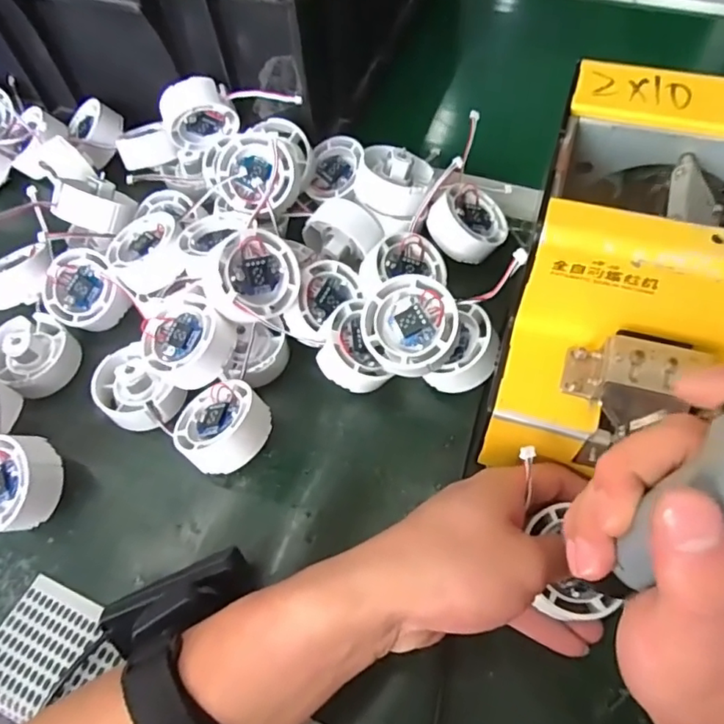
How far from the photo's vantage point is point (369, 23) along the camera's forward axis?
20.06 inches

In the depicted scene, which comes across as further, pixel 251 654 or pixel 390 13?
pixel 390 13

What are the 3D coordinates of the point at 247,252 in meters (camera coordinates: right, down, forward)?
(-0.069, -0.065, 0.340)

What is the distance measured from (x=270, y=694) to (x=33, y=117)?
0.48 m

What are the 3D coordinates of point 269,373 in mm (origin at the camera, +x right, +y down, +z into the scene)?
(-60, 7, 373)

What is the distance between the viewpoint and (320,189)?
44.1 centimetres

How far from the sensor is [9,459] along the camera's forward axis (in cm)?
32.5

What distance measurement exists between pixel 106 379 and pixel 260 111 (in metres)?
0.24

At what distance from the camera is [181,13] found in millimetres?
405

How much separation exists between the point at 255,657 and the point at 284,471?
13.3 centimetres

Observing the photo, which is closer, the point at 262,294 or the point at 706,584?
the point at 706,584

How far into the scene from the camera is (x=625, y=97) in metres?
0.28

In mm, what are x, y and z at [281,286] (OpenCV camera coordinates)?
(-49, -47, 350)

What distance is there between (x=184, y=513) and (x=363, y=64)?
414 mm

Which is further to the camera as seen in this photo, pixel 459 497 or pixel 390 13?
pixel 390 13

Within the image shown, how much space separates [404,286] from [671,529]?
7.94 inches

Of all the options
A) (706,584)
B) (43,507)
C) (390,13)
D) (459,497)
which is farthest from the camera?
(390,13)

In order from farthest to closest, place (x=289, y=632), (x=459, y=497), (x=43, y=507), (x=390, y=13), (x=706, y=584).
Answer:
(x=390, y=13)
(x=43, y=507)
(x=459, y=497)
(x=289, y=632)
(x=706, y=584)

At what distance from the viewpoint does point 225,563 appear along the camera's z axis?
28.6cm

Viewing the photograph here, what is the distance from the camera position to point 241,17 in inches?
16.02

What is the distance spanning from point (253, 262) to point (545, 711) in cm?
28.4

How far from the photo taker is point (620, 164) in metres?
0.29

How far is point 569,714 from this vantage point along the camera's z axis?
27.7 cm
